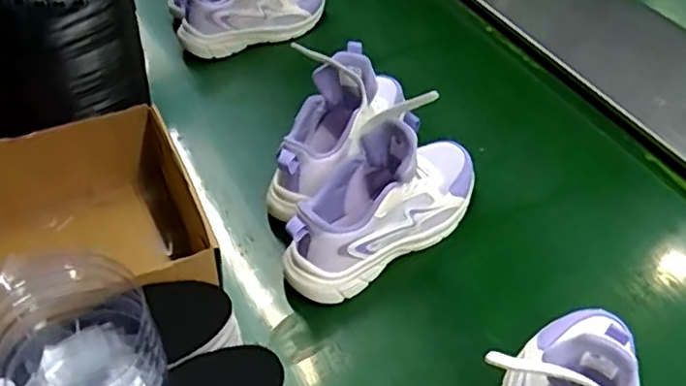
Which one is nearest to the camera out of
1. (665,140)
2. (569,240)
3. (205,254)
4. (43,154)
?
(205,254)

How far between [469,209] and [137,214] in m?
0.365

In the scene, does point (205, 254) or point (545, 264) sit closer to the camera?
point (205, 254)

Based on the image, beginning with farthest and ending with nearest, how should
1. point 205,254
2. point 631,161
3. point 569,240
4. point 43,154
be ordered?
point 631,161 > point 569,240 > point 43,154 > point 205,254

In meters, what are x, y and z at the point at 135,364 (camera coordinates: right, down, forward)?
(-0.149, 0.122, 0.455)

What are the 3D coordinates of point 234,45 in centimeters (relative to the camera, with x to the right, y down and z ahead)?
(-15.2, -20.7, 89.2)

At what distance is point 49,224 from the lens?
0.650 m

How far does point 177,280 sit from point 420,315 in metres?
0.240

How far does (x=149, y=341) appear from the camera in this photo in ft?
1.520

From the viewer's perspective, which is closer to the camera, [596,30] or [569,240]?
[569,240]

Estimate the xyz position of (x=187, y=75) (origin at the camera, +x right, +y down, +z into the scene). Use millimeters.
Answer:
(-218, -165, 890)

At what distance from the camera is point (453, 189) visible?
2.251 feet

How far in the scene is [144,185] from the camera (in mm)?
675

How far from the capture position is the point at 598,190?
2.403ft

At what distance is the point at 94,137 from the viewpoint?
630 millimetres

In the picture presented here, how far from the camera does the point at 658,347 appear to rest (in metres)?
0.600

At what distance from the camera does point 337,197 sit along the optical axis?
2.119 ft

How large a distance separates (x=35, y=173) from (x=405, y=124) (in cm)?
36.2

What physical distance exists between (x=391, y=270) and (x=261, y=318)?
0.148 metres

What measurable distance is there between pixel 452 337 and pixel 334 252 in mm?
135

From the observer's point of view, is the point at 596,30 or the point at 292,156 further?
the point at 596,30

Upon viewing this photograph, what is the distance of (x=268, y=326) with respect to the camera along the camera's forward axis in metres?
0.612

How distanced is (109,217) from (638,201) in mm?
584
